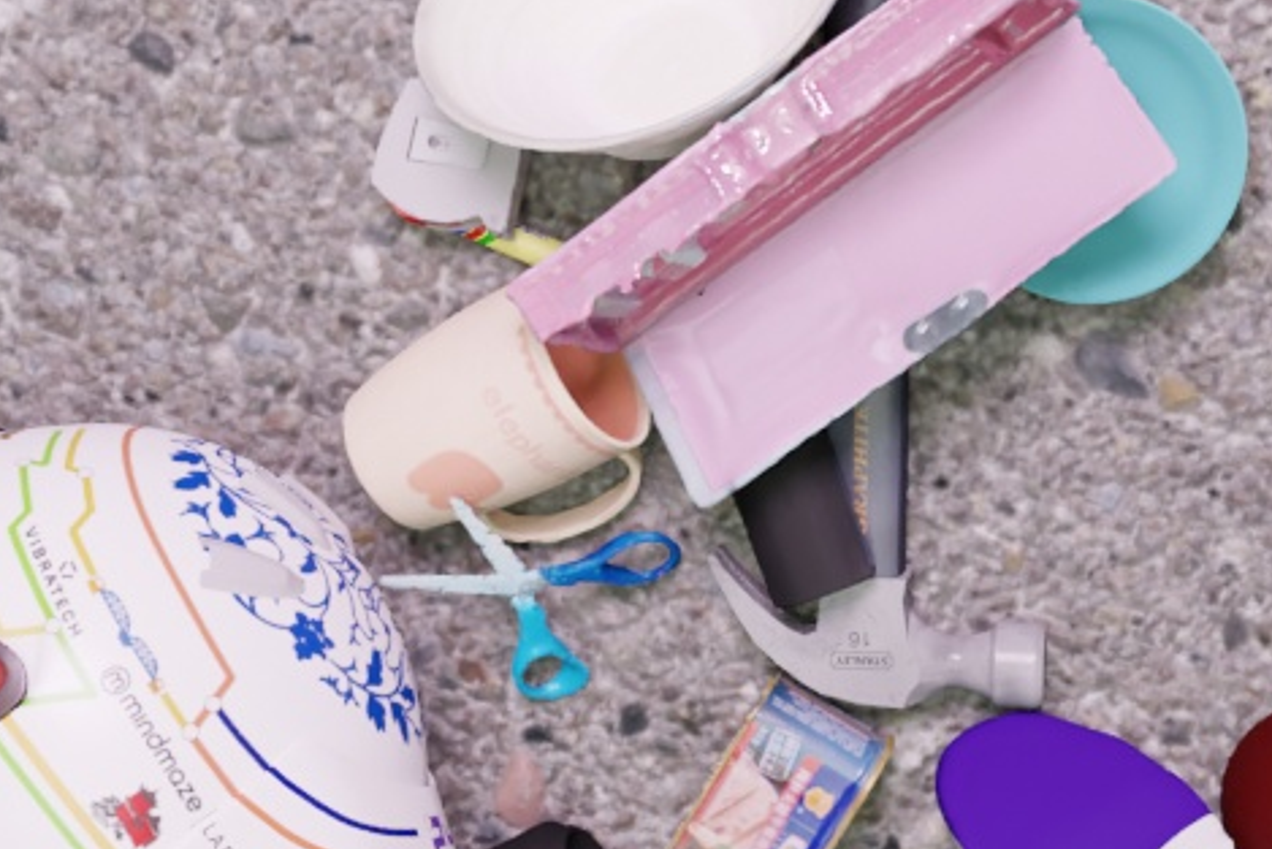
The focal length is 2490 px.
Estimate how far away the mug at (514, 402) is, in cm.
101.2
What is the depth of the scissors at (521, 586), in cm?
101.6
